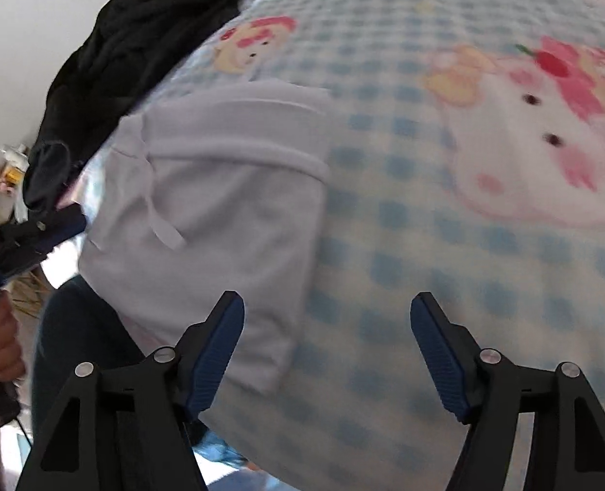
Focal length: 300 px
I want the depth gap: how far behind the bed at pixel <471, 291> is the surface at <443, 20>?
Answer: 3.1 inches
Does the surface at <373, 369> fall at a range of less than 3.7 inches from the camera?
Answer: No
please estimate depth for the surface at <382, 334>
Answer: 5.1 inches
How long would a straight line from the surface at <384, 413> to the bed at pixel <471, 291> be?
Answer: 2.7 inches
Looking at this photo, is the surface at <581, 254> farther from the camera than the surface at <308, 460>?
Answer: No
